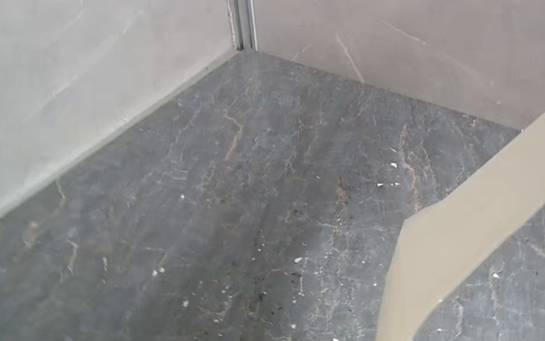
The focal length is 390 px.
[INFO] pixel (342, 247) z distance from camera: 444 millimetres.
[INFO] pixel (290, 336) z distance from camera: 371 millimetres.
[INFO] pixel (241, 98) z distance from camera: 693 millimetres.
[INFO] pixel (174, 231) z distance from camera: 486 millimetres.
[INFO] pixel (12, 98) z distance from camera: 544 millimetres.
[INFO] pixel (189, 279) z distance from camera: 433 millimetres.
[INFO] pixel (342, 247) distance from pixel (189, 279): 171 millimetres.
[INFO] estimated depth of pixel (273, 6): 814 millimetres.
